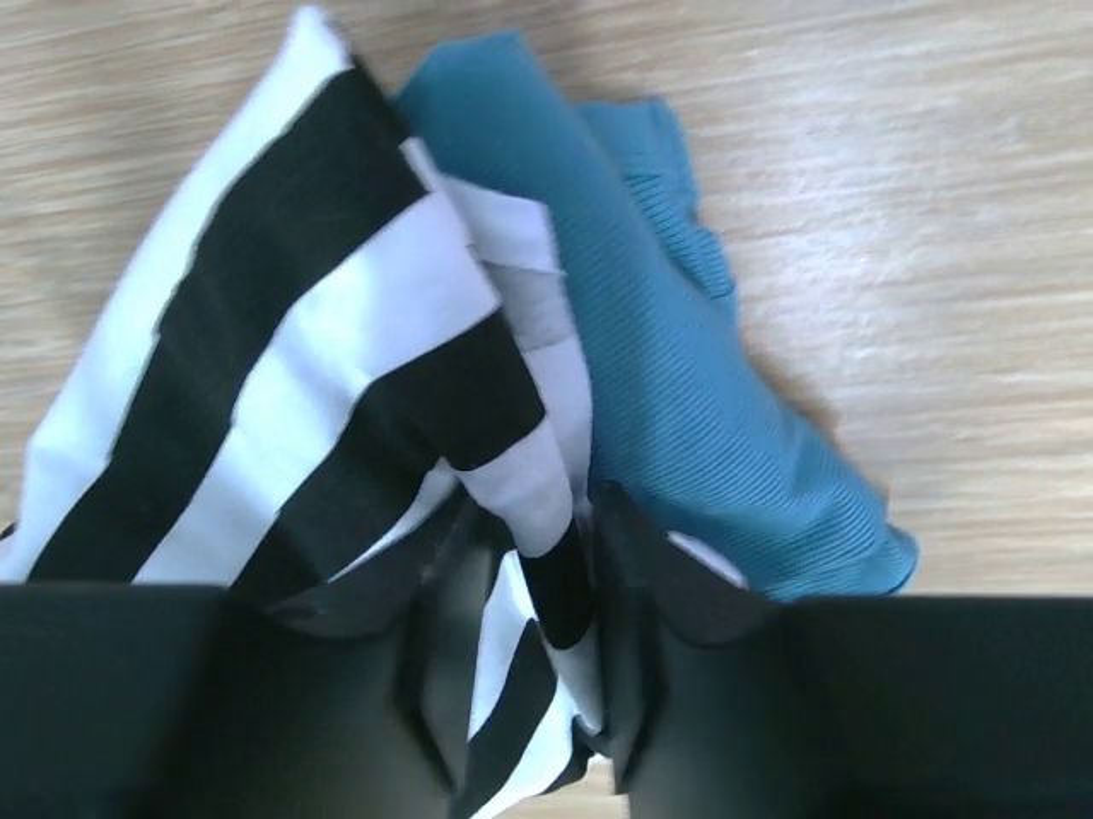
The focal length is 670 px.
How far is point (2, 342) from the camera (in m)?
0.20
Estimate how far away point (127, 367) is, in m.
0.14
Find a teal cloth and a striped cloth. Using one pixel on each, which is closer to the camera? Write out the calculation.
Teal cloth: at (726, 468), depth ≈ 14.0 cm
Striped cloth: at (335, 348), depth ≈ 11.5 cm
Compare the depths: 11.5 < 14.0
Closer to the camera: striped cloth
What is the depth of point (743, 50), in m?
0.14
